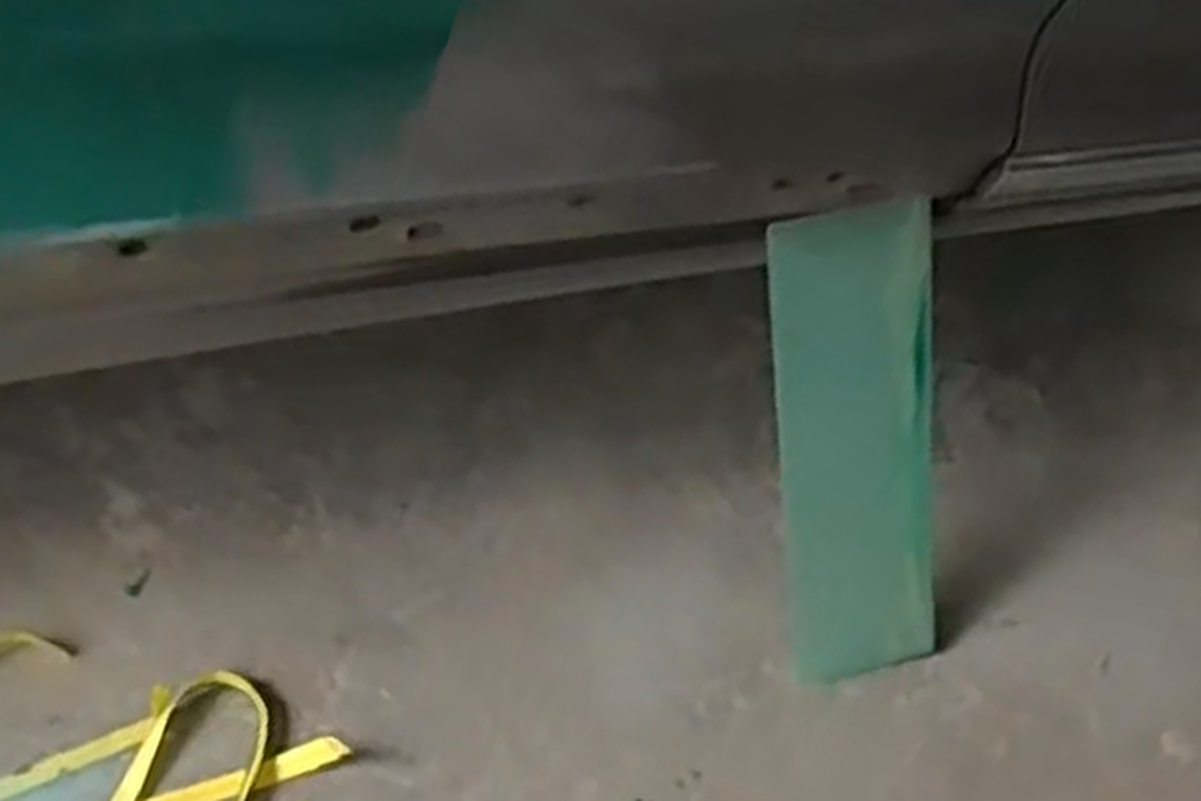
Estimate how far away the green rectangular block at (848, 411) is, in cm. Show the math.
Edges: (851, 206), (854, 676)
Actual size ≈ 29.5 cm
Size in the image = √((854 − 851)² + (676 − 206)²) = 470 px
Focal length ≈ 1410 px
Distance = focal length × actual size / size in the image = 1410 × 29.5 / 470 = 88.5 cm
